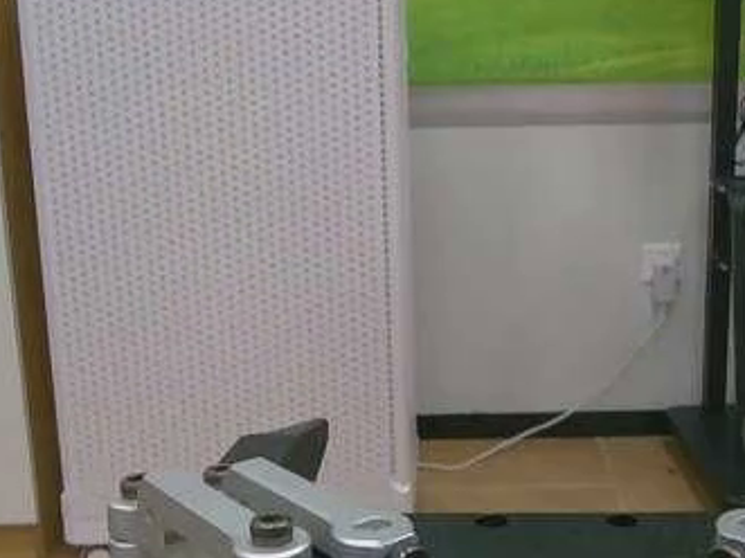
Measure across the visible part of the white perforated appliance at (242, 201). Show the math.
Physical span ≈ 55.7 cm
Edge pixels: (39, 221), (407, 186)
Span in the image = √((407 − 39)² + (221 − 186)²) = 370 px
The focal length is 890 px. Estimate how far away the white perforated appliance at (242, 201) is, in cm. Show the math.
Depth = focal length × physical span ÷ span in the image = 890 × 55.7 ÷ 370 = 134.0 cm
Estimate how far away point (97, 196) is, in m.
1.33
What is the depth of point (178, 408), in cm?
140.1
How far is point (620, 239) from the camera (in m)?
1.92
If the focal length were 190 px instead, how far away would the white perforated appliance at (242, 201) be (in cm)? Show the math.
Depth = focal length × physical span ÷ span in the image = 190 × 55.7 ÷ 370 = 28.6 cm
